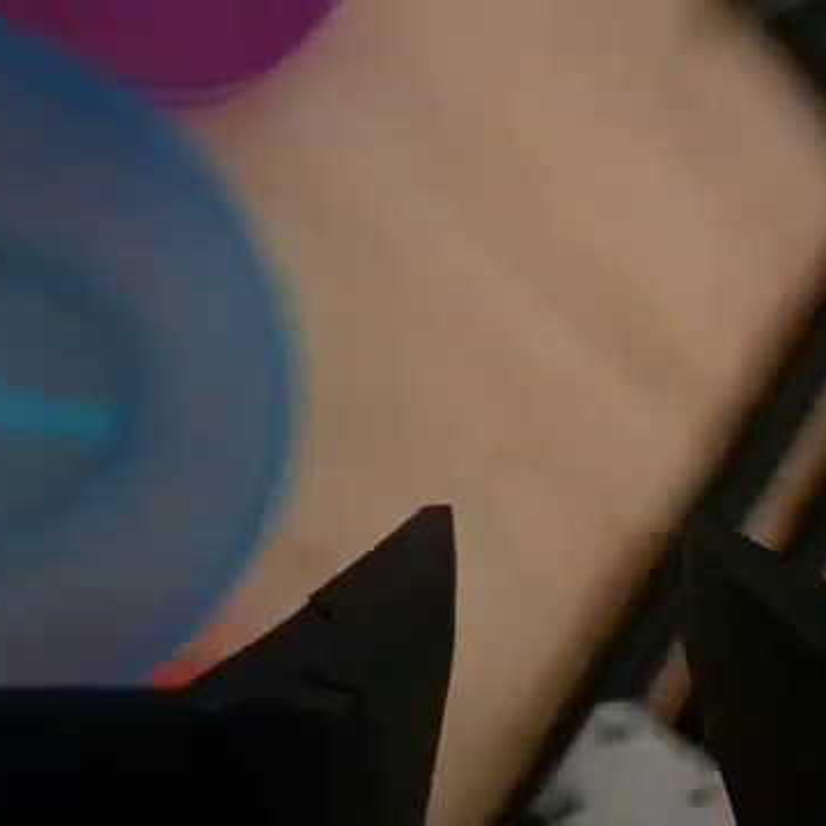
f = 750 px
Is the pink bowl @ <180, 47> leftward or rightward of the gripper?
From what I can see, left.
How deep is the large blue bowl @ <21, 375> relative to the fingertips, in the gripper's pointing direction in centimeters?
Around 12.6 cm to go.
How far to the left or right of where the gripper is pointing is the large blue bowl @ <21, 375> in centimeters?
My estimate is 15.8 cm to the left.
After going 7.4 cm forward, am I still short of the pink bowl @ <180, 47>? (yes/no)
yes
